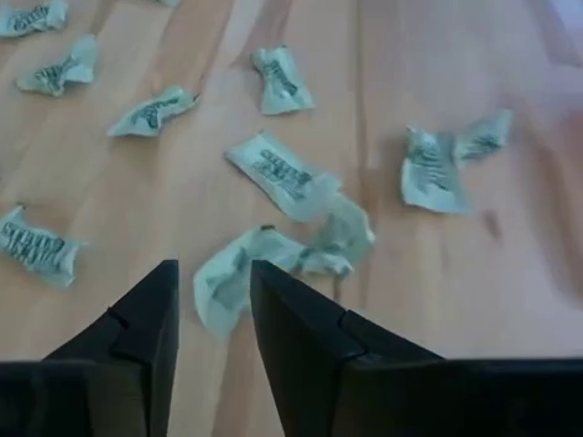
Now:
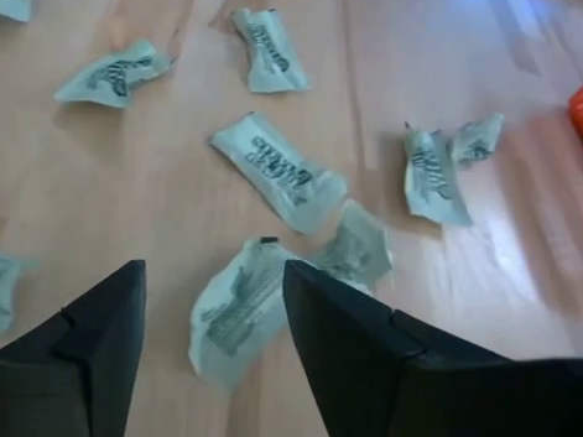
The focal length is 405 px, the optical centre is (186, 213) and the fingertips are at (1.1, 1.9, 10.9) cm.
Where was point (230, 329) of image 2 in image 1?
[230, 291]
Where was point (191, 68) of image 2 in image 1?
[213, 101]
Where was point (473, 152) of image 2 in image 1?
[479, 147]
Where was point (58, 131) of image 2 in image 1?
[110, 156]
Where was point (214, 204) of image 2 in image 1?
[226, 202]
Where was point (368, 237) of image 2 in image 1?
[354, 223]
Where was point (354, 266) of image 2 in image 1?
[342, 246]
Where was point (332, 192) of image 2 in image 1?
[326, 189]
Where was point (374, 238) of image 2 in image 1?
[355, 222]
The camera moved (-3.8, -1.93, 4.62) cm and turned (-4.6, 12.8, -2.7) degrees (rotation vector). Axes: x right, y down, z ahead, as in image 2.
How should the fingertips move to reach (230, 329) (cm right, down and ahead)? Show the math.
In image 1: (230, 291)
Lens distortion: small
With the camera's turn undone = (230, 291) rotated by (4.6, -12.8, 2.7) degrees = (136, 258)
Shift in x = 136 - 230 = -94 px
Pixels from centre = 136 - 186 = -50 px
Depth = (focal length * move right - pixels from centre * move ahead) / shift = (405 * (-3.8) - (-50) * 4.62) / (-94) = (-1539 - (-231)) / (-94) = -1308 / (-94) = 13.9 cm
Right of the camera = (x - centre x) * depth / focal length = (230 - 186) * 13.9 / 405 = 1.5 cm
Down from the camera = (y - centre y) * depth / focal length = (329 - 213) * 13.9 / 405 = 4.0 cm
From the fingertips = (right, down, depth) - fingertips = (1.5, 4.0, 13.9) - (1.1, 1.9, 10.9) = (0.4, 2.1, 3.0) cm
Between the fingers? no
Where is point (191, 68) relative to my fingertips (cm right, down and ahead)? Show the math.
In image 1: (213, 101)
Lens distortion: small
With the camera's turn undone = (213, 101) rotated by (4.6, -12.8, 2.7) degrees = (128, 63)
Shift in x = 128 - 191 = -63 px
Pixels from centre = 128 - 186 = -58 px
Depth = (focal length * move right - pixels from centre * move ahead) / shift = (405 * (-3.8) - (-58) * 4.62) / (-63) = (-1539 - (-267.96)) / (-63) = -1271.04 / (-63) = 20.2 cm
Right of the camera = (x - centre x) * depth / focal length = (191 - 186) * 20.2 / 405 = 0.2 cm
Down from the camera = (y - centre y) * depth / focal length = (68 - 213) * 20.2 / 405 = -7.2 cm
From the fingertips = (right, down, depth) - fingertips = (0.2, -7.2, 20.2) - (1.1, 1.9, 10.9) = (-0.9, -9.1, 9.3) cm
Between the fingers? no
